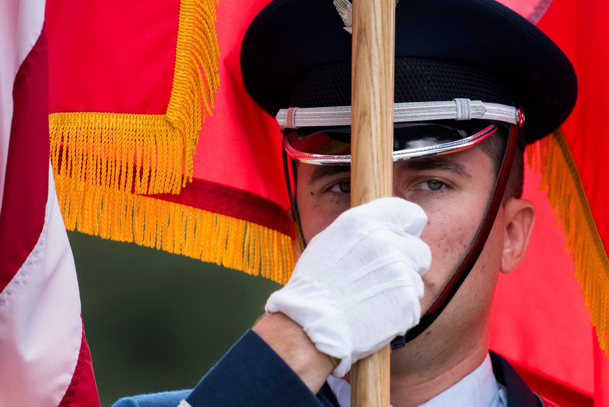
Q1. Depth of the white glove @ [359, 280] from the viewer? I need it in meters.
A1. 0.769m

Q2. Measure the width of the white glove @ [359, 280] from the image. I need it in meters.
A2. 0.120m

